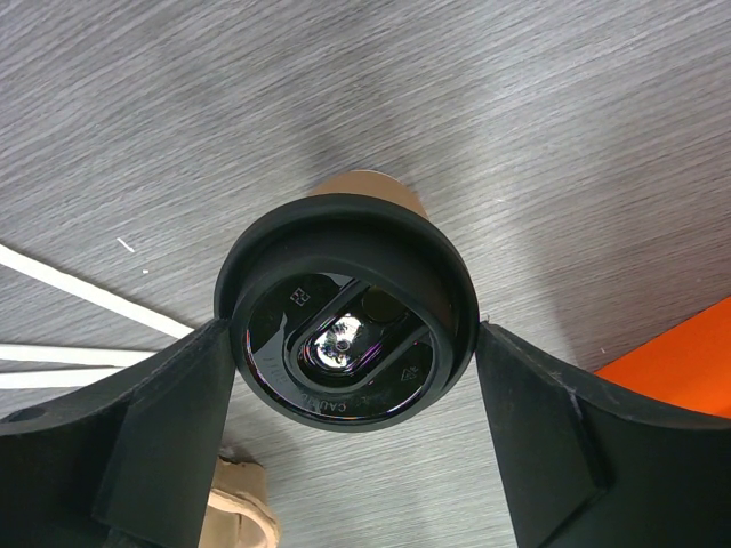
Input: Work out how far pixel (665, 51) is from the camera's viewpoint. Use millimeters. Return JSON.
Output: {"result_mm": 186}
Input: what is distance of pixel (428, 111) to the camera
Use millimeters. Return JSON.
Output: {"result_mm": 203}
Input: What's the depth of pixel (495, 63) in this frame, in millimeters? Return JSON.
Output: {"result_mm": 192}
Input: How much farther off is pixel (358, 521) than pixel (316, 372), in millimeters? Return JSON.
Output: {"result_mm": 197}
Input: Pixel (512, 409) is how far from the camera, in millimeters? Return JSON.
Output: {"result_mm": 114}
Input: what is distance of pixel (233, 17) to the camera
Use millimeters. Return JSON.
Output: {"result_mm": 190}
